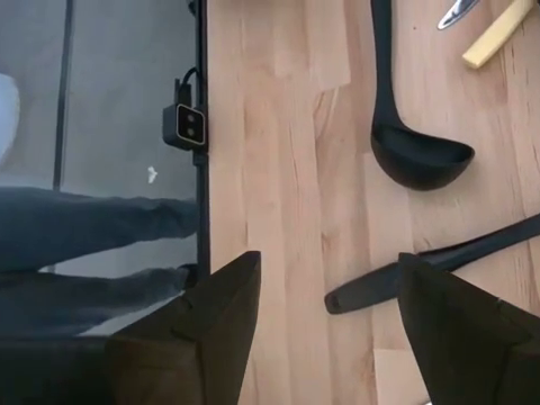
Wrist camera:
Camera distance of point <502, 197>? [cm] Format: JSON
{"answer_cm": 29.4}
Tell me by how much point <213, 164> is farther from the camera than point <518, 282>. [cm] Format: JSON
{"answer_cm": 19.3}
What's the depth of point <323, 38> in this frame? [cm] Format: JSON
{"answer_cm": 40.9}
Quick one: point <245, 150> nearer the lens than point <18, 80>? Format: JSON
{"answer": true}
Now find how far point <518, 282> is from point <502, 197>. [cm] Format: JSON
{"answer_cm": 7.2}
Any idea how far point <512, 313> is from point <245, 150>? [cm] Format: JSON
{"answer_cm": 39.9}
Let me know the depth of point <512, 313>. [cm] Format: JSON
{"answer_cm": 6.5}
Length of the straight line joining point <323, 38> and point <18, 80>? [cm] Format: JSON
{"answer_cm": 288.9}
